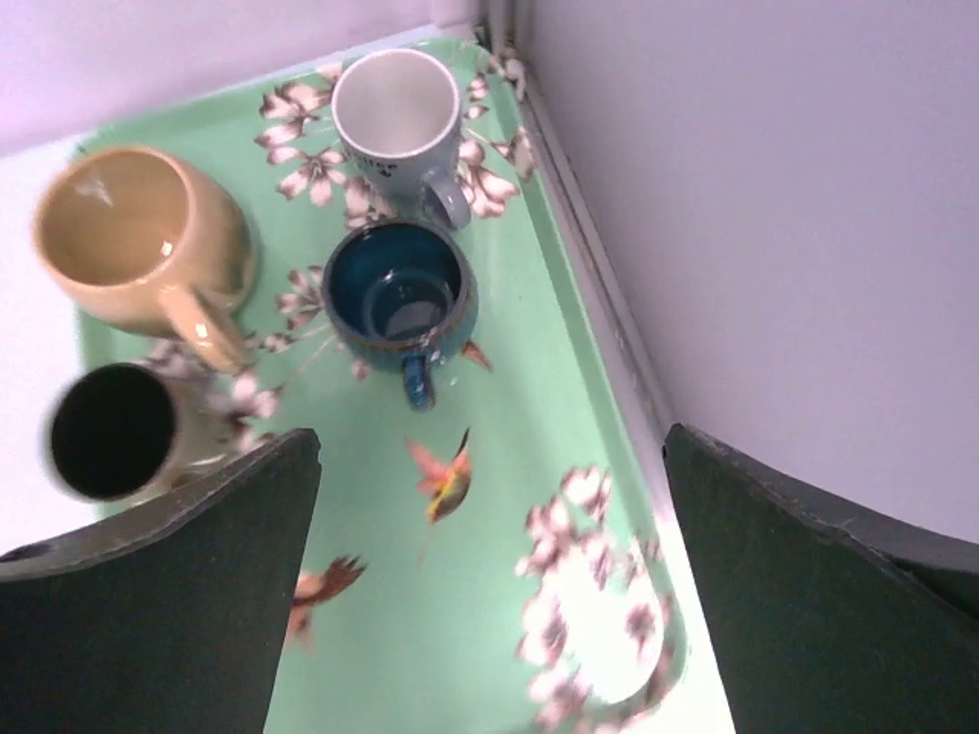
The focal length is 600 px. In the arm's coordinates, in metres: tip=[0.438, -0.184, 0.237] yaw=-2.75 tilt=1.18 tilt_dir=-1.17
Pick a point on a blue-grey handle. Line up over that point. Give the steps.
Blue-grey handle: at (444, 198)
Going straight down, the gripper lands at: (509, 502)
Offset right in the image ≈ -0.032 m
Offset up in the image ≈ 0.157 m
Image right, in the arm's axes = (cos(yaw), sin(yaw)) = (cos(-2.75), sin(-2.75)) = (-0.924, -0.382)
Image up, in the arm's axes = (-sin(yaw), cos(yaw)) = (0.382, -0.924)
Move = offset right × image right + offset up × image up = -0.032 × (-0.924, -0.382) + 0.157 × (0.382, -0.924) = (0.090, -0.133) m
Target = tip + move = (0.438, -0.184) + (0.090, -0.133) = (0.528, -0.317) m
Length of the move = √(0.090² + (-0.133)²) = 0.161 m
Lined up before the move (within 0.02 m)? 0.161 ≥ 0.02, so no
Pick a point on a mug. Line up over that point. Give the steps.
Mug: at (141, 237)
Going straight down, the gripper lands at: (509, 502)
Offset right in the image ≈ -0.219 m
Offset up in the image ≈ 0.154 m
Image right, in the arm's axes = (cos(yaw), sin(yaw)) = (cos(-2.75), sin(-2.75)) = (-0.924, -0.382)
Image up, in the arm's axes = (-sin(yaw), cos(yaw)) = (0.382, -0.924)
Move = offset right × image right + offset up × image up = -0.219 × (-0.924, -0.382) + 0.154 × (0.382, -0.924) = (0.261, -0.059) m
Target = tip + move = (0.438, -0.184) + (0.261, -0.059) = (0.699, -0.243) m
Length of the move = √(0.261² + (-0.059)²) = 0.268 m
Lined up before the move (within 0.02 m)? 0.268 ≥ 0.02, so no
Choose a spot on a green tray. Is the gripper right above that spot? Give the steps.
Green tray: at (456, 643)
Going straight down, the gripper lands at: (509, 502)
Offset right in the image ≈ -0.031 m
Offset up in the image ≈ -0.077 m
Image right, in the arm's axes = (cos(yaw), sin(yaw)) = (cos(-2.75), sin(-2.75)) = (-0.924, -0.382)
Image up, in the arm's axes = (-sin(yaw), cos(yaw)) = (0.382, -0.924)
Move = offset right × image right + offset up × image up = -0.031 × (-0.924, -0.382) + (-0.077) × (0.382, -0.924) = (-0.001, 0.083) m
Target = tip + move = (0.438, -0.184) + (-0.001, 0.083) = (0.437, -0.101) m
Length of the move = √((-0.001)² + 0.083²) = 0.083 m
Lined up (within 0.02 m)? 0.083 ≥ 0.02, so no
